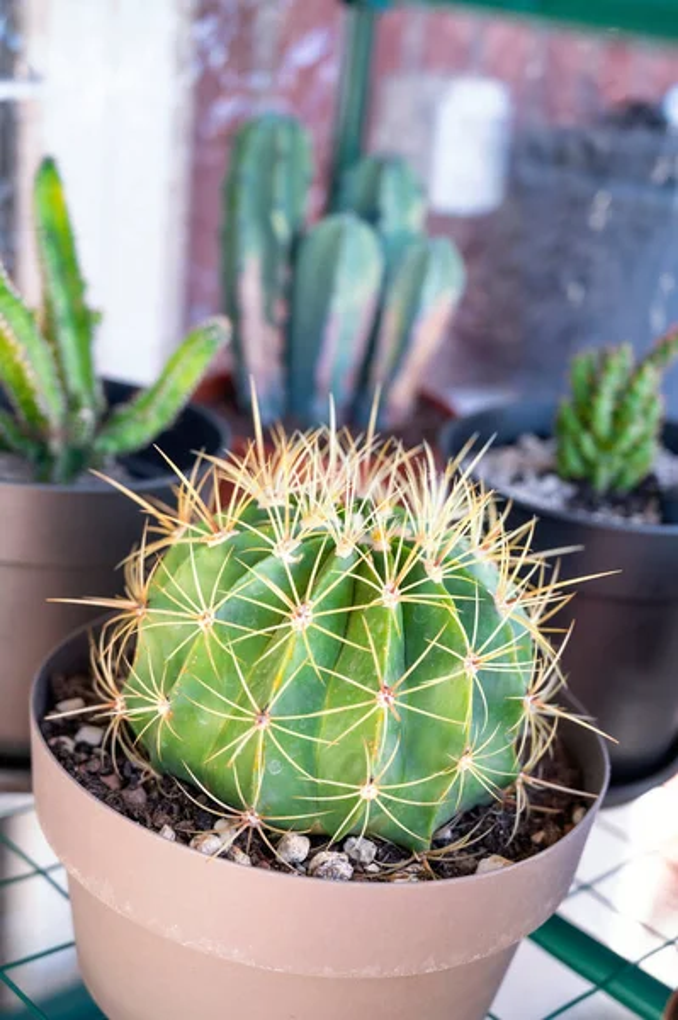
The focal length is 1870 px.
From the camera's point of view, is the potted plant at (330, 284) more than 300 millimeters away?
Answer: yes
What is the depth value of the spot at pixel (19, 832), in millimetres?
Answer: roughly 545 millimeters
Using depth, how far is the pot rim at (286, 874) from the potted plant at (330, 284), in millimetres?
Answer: roughly 414 millimeters
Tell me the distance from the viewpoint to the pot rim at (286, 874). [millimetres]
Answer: roughly 411 millimeters
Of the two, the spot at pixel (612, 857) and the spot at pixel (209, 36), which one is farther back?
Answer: the spot at pixel (209, 36)
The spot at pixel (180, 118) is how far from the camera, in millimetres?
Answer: roughly 997 millimeters
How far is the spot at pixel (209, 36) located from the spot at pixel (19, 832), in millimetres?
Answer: roughly 568 millimeters
